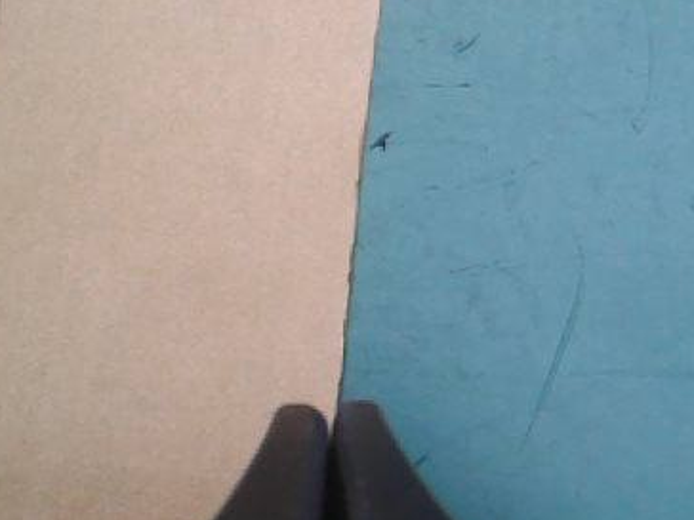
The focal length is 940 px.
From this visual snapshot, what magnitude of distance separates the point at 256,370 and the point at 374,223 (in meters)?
0.04

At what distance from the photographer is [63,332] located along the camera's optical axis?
218 millimetres

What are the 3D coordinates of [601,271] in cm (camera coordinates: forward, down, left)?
(22.2, 0.3, -5.9)

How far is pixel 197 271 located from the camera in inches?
8.72

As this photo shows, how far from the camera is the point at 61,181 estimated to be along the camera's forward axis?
0.23 meters

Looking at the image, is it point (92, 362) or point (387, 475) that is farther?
point (92, 362)

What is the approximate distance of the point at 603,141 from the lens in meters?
0.23

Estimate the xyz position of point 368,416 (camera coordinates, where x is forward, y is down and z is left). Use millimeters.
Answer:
(115, 19, -3)

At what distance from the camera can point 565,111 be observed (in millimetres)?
230

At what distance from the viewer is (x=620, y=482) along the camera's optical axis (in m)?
0.21

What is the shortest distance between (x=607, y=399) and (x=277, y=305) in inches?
3.05

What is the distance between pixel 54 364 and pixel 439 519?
0.15 metres

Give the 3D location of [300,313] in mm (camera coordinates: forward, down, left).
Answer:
(220, 12, 11)

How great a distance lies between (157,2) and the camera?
0.23 metres

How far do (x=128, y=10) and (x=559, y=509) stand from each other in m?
0.16

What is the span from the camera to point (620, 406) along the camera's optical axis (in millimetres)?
216

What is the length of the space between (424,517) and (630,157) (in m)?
0.16

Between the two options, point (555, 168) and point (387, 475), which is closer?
point (387, 475)

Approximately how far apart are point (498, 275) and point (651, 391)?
0.04 metres

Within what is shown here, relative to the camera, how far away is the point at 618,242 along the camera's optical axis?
224mm

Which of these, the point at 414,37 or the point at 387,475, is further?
the point at 414,37
